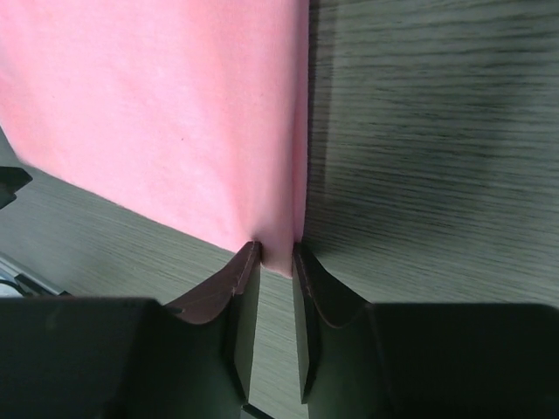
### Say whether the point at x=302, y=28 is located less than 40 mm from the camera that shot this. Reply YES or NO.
NO

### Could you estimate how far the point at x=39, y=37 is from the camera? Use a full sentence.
The range from the camera to the point at x=39, y=37 is 161 mm.

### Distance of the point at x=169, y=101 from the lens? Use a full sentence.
The camera sees the point at x=169, y=101 at a depth of 135 mm.

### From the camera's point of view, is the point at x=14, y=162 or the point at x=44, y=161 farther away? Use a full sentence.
Between the point at x=44, y=161 and the point at x=14, y=162, the more distant from the lens is the point at x=14, y=162.

